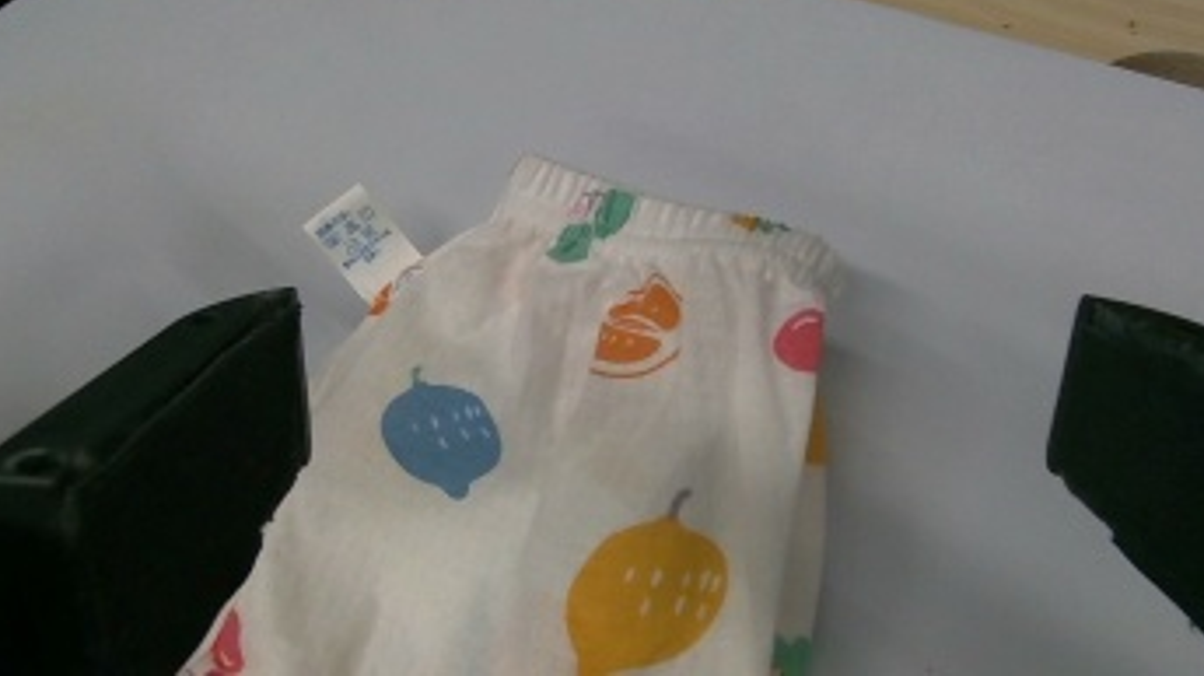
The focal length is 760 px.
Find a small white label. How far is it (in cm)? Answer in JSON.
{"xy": [372, 253], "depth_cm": 22.0}
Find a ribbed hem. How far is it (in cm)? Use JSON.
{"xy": [554, 197], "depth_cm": 20.5}
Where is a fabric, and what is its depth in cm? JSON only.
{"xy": [544, 509], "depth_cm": 17.0}
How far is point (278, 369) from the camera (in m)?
0.077
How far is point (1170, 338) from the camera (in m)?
0.073
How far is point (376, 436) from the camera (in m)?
0.186
